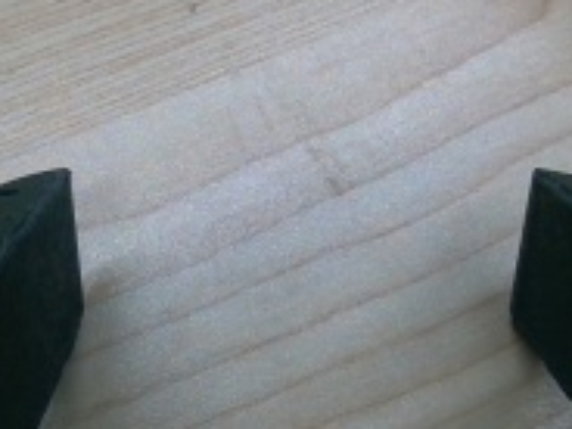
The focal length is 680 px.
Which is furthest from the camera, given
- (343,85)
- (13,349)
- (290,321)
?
(343,85)

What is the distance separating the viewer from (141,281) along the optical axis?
0.10 meters

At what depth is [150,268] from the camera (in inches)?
4.16

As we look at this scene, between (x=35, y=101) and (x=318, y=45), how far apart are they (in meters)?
0.05

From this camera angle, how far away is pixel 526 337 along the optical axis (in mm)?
102

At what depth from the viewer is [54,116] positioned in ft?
0.39

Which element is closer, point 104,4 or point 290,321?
point 290,321

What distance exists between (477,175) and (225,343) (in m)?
0.05

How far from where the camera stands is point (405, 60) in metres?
0.13

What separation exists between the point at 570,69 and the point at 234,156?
6.5 cm

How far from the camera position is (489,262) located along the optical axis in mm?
109

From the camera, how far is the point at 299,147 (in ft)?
0.39

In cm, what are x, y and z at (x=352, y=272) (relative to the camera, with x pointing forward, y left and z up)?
(10.7, -1.0, -0.9)

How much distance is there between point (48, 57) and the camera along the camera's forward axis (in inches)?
4.86

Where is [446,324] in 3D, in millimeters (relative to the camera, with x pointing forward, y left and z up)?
(104, -24, -17)

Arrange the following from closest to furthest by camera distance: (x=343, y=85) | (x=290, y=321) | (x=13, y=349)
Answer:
(x=13, y=349), (x=290, y=321), (x=343, y=85)

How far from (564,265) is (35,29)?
10.1cm

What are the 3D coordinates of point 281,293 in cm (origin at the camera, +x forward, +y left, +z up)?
(10.5, 0.1, -1.2)

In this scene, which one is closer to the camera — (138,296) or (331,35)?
(138,296)

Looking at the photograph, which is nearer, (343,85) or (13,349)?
(13,349)

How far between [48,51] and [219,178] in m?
0.04

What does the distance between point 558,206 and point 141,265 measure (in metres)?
0.06

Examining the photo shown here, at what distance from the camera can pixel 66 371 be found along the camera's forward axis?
0.320 ft
